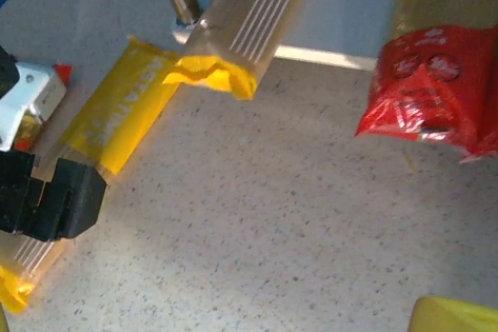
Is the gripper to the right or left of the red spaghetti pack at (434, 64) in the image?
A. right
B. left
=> B
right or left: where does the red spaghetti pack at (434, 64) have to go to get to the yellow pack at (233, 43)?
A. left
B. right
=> A
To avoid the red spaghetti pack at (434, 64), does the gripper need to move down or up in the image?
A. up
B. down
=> B
